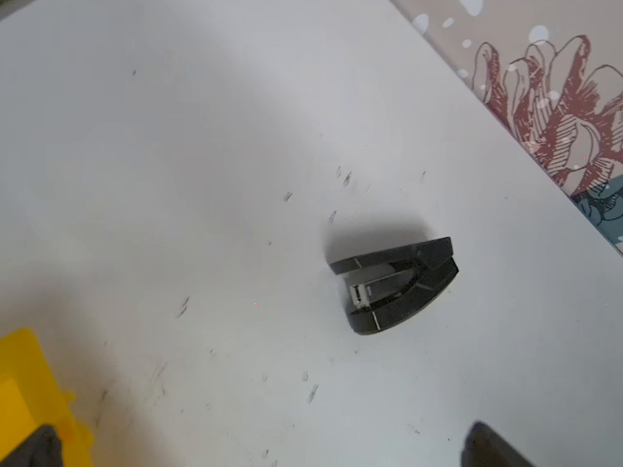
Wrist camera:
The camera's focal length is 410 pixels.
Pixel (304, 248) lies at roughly 29.8 centimetres from the camera.
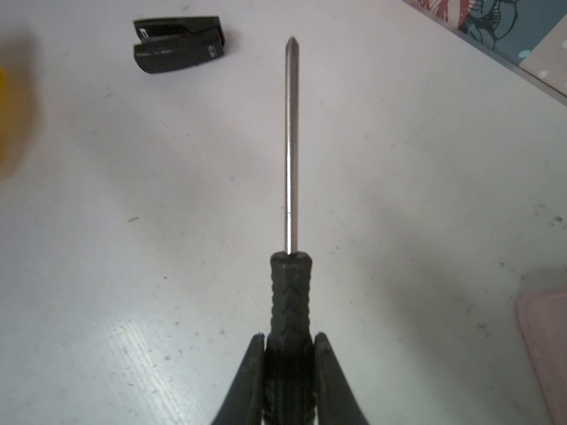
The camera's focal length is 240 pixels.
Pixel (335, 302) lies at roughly 20.7 centimetres from the camera.
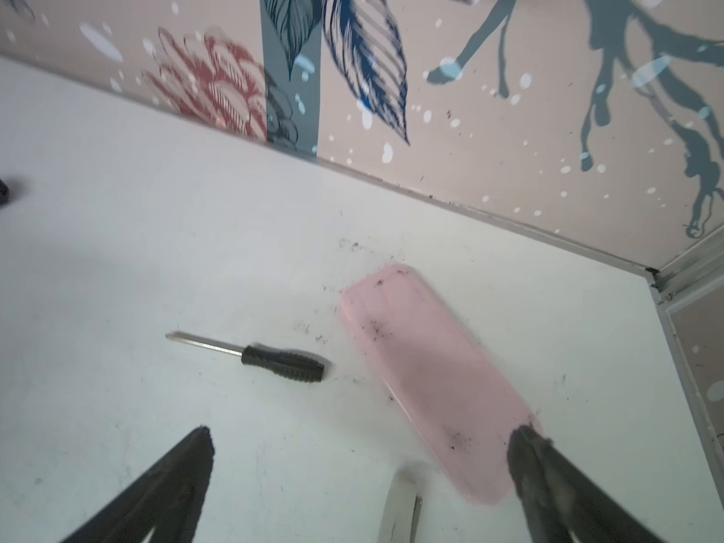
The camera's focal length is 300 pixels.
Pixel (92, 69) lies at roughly 51.0 centimetres from the camera.
